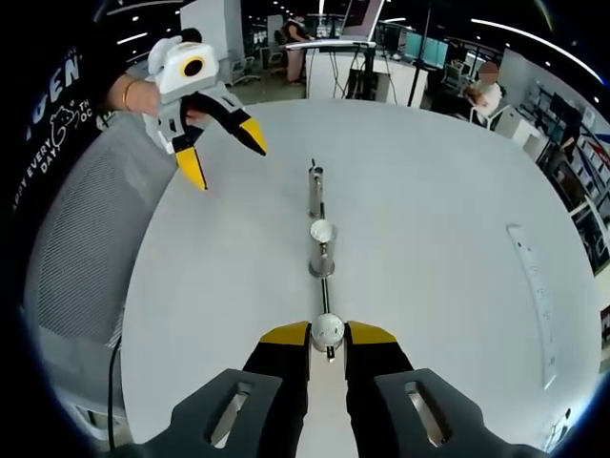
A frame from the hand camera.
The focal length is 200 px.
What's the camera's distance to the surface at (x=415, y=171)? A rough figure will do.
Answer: It's roughly 29 centimetres from the lens.
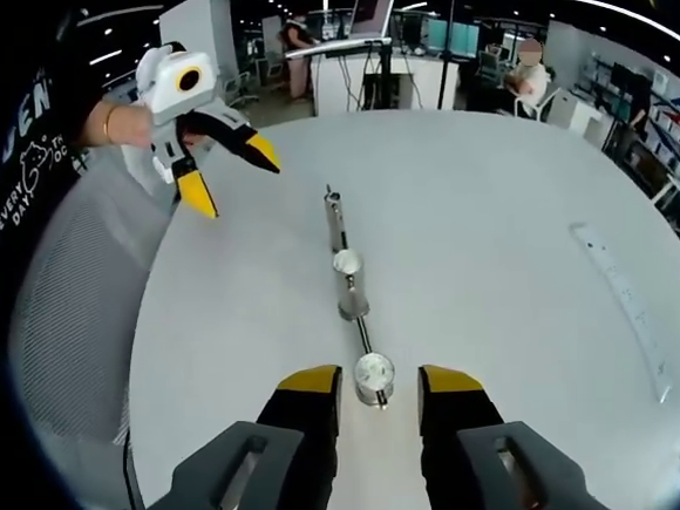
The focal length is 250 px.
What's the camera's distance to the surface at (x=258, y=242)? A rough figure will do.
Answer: It's roughly 27 centimetres from the lens.
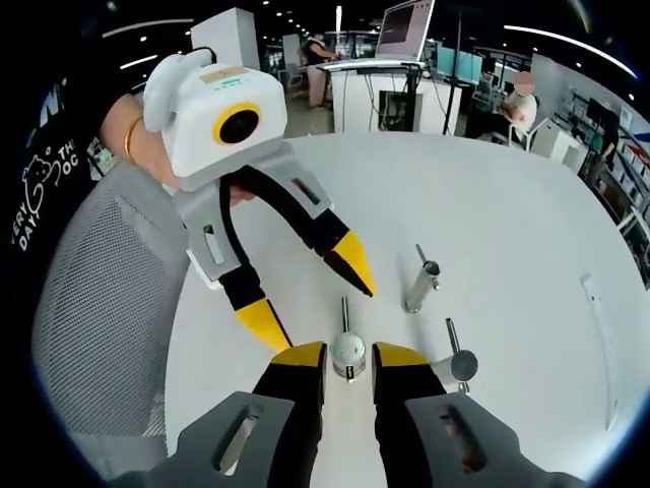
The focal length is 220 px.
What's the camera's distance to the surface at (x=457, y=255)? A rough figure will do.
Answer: It's roughly 22 centimetres from the lens.
